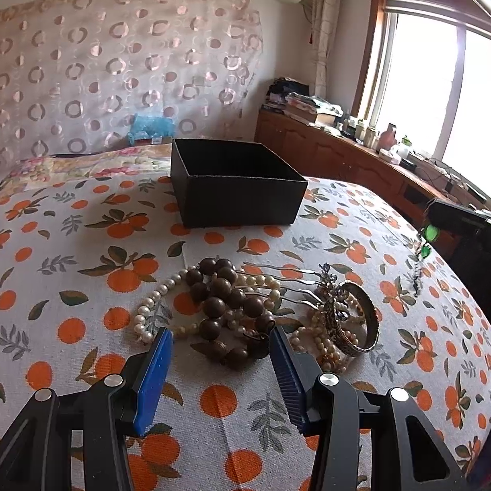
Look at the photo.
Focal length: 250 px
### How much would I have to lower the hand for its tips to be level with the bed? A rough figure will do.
0.03 meters

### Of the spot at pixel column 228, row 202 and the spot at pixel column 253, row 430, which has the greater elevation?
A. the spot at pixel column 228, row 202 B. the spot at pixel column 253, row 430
A.

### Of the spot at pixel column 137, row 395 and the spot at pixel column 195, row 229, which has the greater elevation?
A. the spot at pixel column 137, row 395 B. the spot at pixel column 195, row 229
A.

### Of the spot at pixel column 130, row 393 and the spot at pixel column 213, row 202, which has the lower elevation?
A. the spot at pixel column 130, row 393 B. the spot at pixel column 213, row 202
B.

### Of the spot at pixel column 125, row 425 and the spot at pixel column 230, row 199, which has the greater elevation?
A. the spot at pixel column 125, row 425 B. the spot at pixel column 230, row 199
A.

